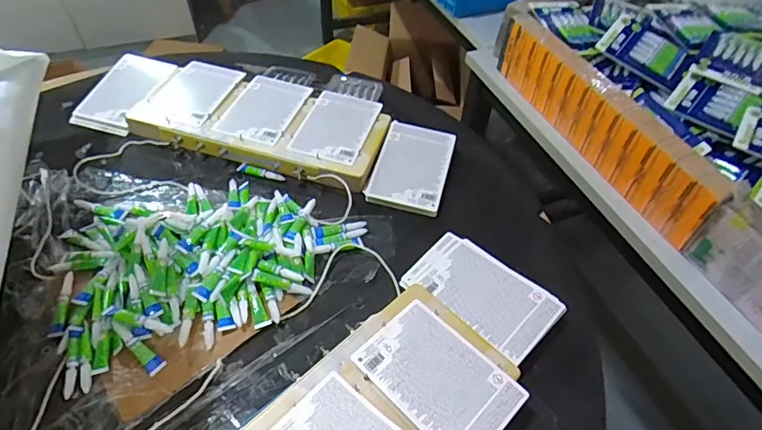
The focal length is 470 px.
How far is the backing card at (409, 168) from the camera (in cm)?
78.8
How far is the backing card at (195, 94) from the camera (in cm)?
84.3
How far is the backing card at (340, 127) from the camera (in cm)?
81.2
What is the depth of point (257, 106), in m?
0.82
